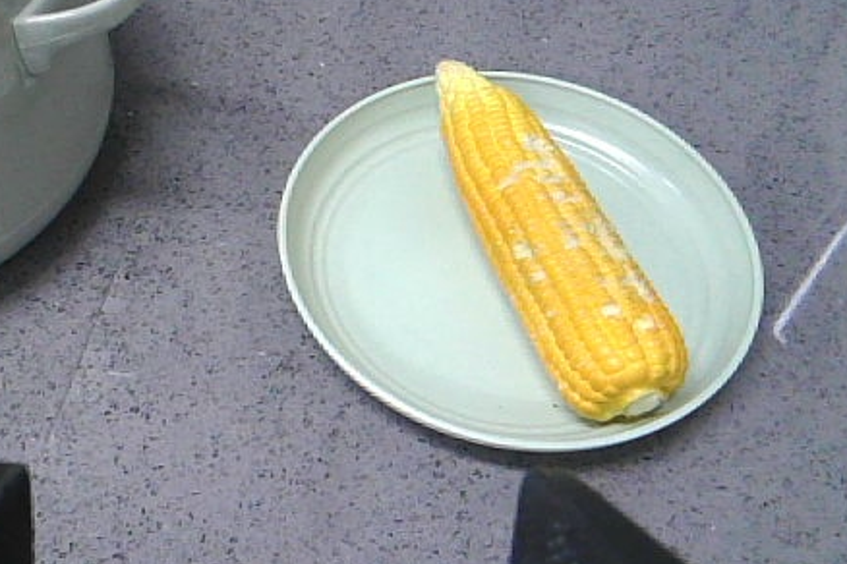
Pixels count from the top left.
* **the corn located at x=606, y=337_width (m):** 0.046
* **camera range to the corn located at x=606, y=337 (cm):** 34.4
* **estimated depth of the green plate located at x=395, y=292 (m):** 0.404
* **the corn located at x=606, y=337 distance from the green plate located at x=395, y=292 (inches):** 3.6
